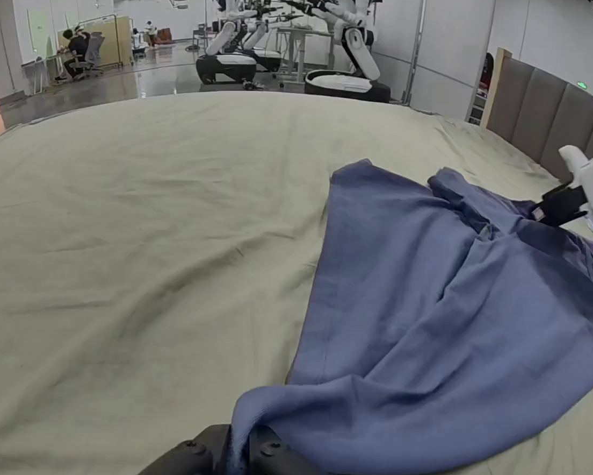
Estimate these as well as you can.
Depth-wise, point (139, 378) or point (124, 289): which comes first? Answer in a sentence.
That would be point (139, 378).
Estimate the true distance between point (139, 378) and point (123, 160). No need to be exact. Tell me briefly.
Somewhere around 39 centimetres.
What distance is point (148, 322) from the camera at? No need to be exact. Tell me briefly.
Around 19 centimetres.
How far does point (111, 150) lie from the point of view of this shot? No need to be exact. Tell me briefly.
46 centimetres from the camera.
How far does the camera sit from point (123, 160)? No need to be exact. Answer in a sentence.
The depth is 43 centimetres.
How far is point (315, 111) from where the picture was taken? No need to be exact. Answer in a sentence.
The camera is 75 centimetres from point (315, 111).
What is the distance between point (315, 111) and point (131, 126), measured point to point? No need to be exact. Tell me briefly.
approx 44 centimetres
